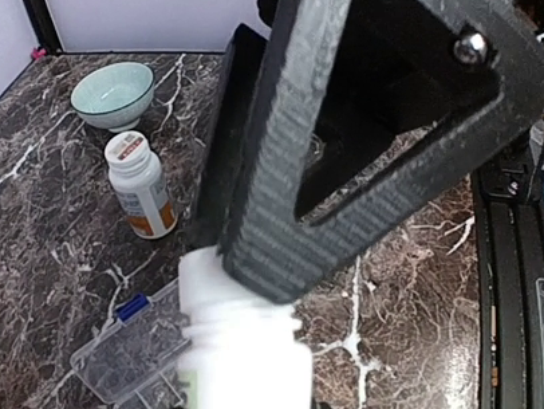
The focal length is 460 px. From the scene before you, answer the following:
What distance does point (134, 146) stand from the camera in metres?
0.387

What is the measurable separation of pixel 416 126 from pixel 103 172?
1.485 ft

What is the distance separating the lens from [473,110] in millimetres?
86

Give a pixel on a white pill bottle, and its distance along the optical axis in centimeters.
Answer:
(244, 373), 8.0 centimeters

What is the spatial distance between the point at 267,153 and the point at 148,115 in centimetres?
54.1

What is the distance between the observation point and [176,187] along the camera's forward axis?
49.8 cm

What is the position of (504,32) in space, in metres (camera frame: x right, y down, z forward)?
(0.047, -0.033, 0.079)

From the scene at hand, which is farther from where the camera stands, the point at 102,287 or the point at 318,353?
the point at 102,287

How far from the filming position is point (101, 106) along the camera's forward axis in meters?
0.551

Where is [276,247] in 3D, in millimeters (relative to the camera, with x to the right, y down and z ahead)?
(1, 8, 82)

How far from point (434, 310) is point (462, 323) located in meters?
0.028

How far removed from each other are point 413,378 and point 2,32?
2.631ft

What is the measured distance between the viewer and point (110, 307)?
405 millimetres

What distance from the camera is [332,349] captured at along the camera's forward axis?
1.210ft

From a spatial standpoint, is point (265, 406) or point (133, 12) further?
point (133, 12)

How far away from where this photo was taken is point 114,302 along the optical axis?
409mm

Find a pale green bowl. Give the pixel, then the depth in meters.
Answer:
[114, 91], 0.564 meters

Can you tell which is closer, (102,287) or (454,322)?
(454,322)

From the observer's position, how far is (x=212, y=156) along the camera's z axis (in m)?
0.136
